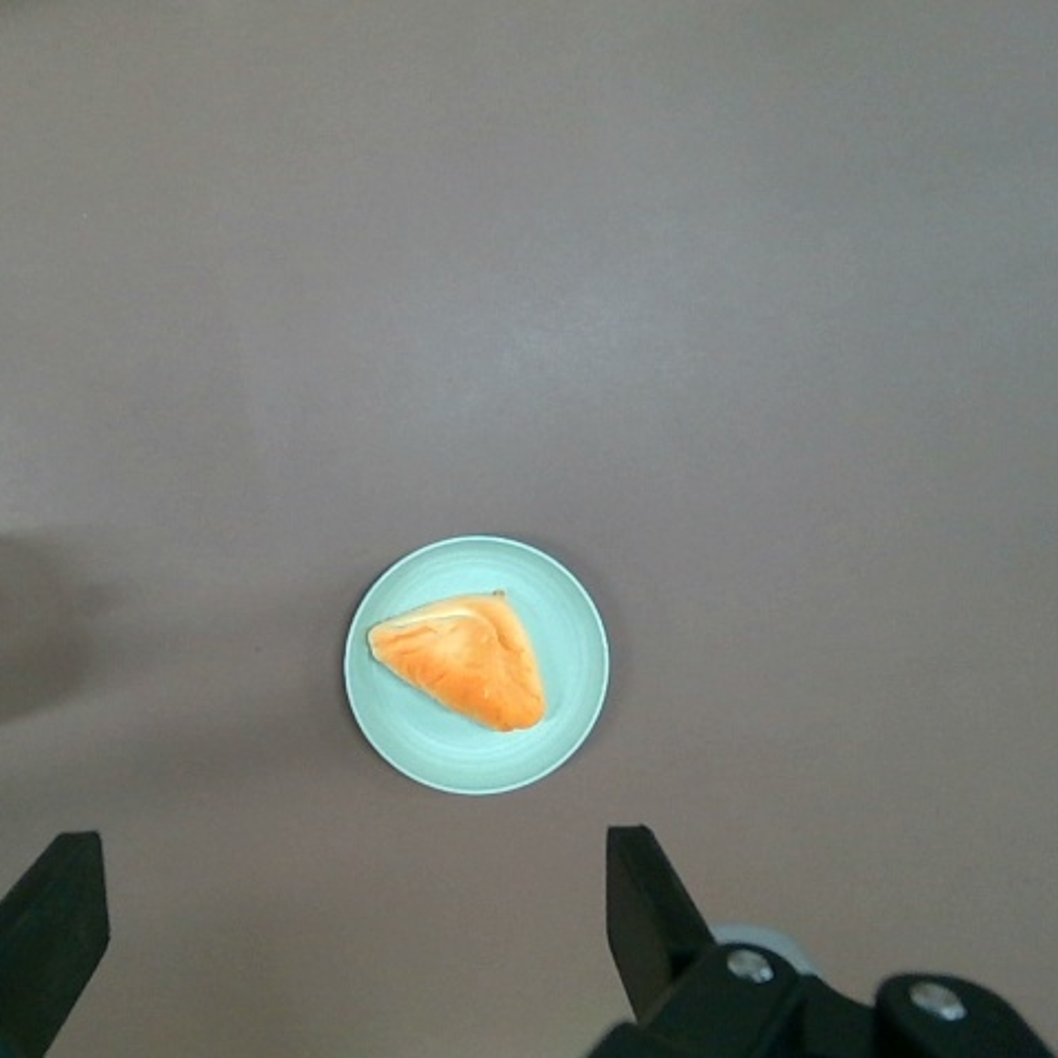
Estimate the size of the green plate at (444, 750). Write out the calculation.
True span ≈ 19.9 cm
Edge pixels: (344, 664), (607, 664)
Span in the image = 607 − 344 = 263 px
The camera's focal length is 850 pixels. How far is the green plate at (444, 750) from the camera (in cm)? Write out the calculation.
Distance from the camera = focal length × true span ÷ span in the image = 850 × 19.9 ÷ 263 = 64.3 cm
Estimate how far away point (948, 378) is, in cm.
64.4
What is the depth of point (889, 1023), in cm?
9.0
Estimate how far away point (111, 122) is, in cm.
62.9
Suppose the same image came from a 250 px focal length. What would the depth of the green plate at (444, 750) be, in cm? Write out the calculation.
Distance from the camera = focal length × true span ÷ span in the image = 250 × 19.9 ÷ 263 = 18.9 cm
